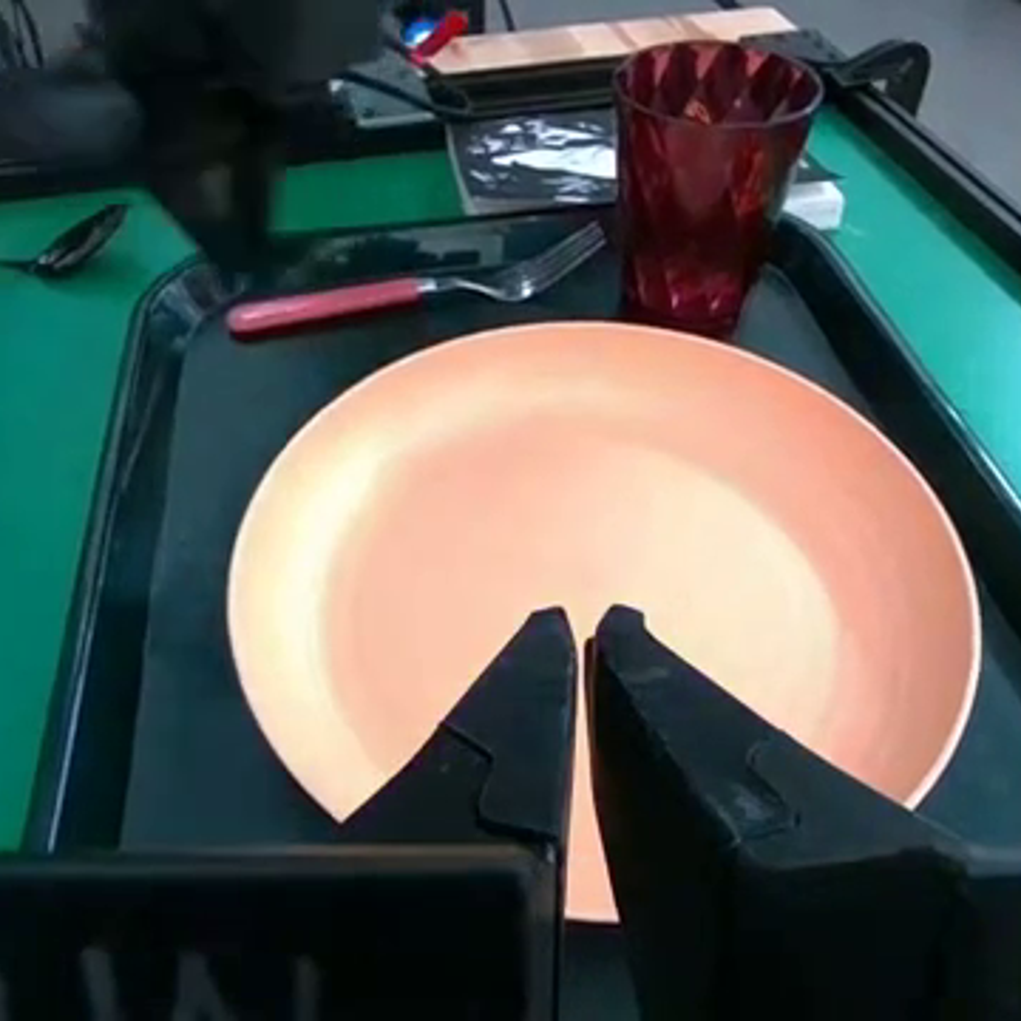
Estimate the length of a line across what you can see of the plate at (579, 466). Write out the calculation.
True size ≈ 23.4 cm
Edges: (230, 576), (961, 558)
Size in the image = √((961 − 230)² + (576 − 558)²) = 731 px
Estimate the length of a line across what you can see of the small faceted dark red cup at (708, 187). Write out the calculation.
True size ≈ 7.1 cm
Edges: (619, 166), (782, 206)
Size in the image = √((782 − 619)² + (206 − 166)²) = 168 px
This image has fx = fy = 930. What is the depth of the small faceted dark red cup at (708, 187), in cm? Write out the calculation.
Depth = focal length × true size / size in the image = 930 × 7.1 / 168 = 39.3 cm
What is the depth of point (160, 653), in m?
0.322
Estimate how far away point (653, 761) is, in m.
0.073
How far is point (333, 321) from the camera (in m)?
0.452
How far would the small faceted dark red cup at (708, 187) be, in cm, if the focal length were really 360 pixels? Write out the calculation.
Depth = focal length × true size / size in the image = 360 × 7.1 / 168 = 15.2 cm
